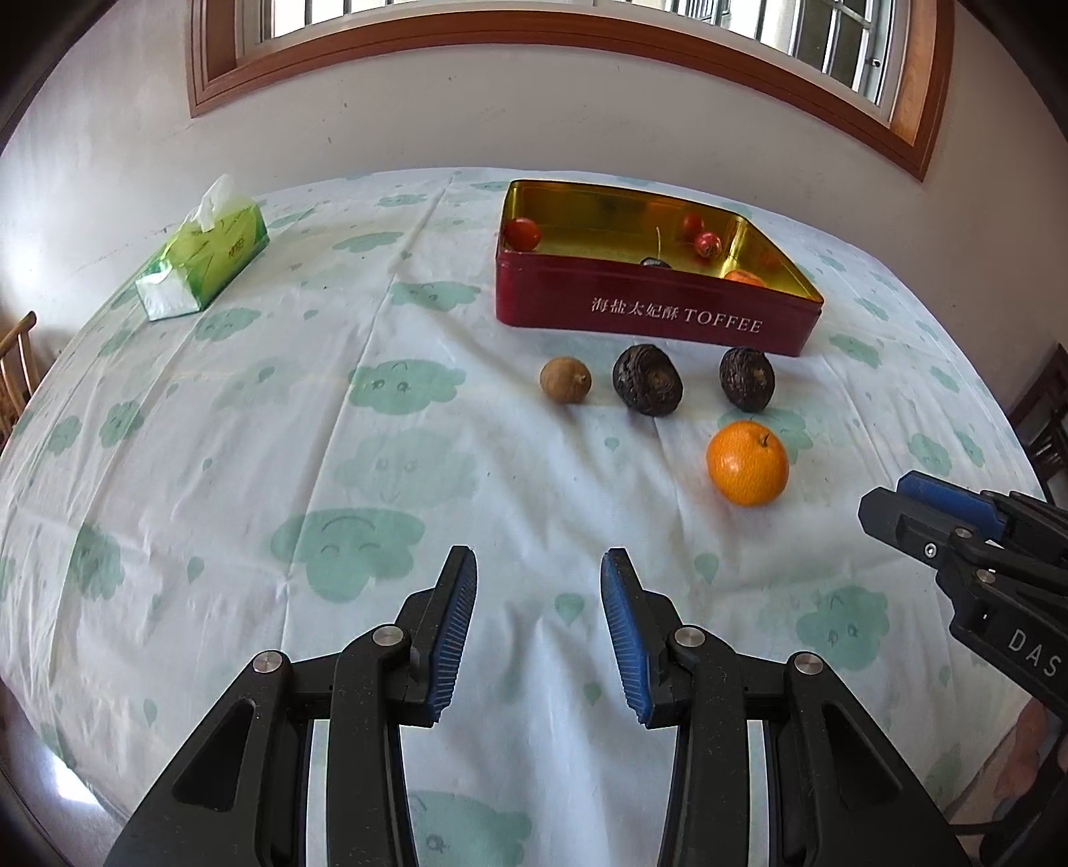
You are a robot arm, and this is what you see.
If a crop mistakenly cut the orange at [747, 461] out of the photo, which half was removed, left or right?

Right

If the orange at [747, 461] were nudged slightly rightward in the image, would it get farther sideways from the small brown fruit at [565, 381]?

Yes

